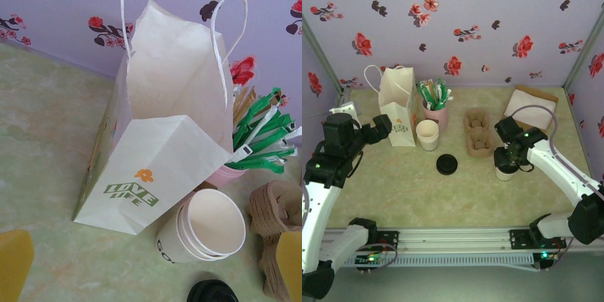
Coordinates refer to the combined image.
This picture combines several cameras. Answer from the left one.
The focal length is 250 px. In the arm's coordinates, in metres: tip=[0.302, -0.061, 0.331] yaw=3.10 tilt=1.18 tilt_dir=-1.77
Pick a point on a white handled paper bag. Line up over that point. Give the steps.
White handled paper bag: pixel (164, 126)
Going straight down, the gripper lands at: (66, 301)
Offset right in the image ≈ 0.032 m
Offset up in the image ≈ 0.114 m
Image right, in the arm's axes = (cos(yaw), sin(yaw)) = (cos(3.10), sin(3.10)) = (-0.999, 0.042)
Image up, in the arm's axes = (-sin(yaw), cos(yaw)) = (-0.042, -0.999)
Move = offset right · image right + offset up · image up = 0.032 · (-0.999, 0.042) + 0.114 · (-0.042, -0.999) = (-0.037, -0.113) m
Target = tip + move = (0.302, -0.061) + (-0.037, -0.113) = (0.265, -0.174) m
Length of the move = √((-0.037)² + (-0.113)²) = 0.119 m
Lined up before the move (within 0.02 m)? 0.119 ≥ 0.02, so no
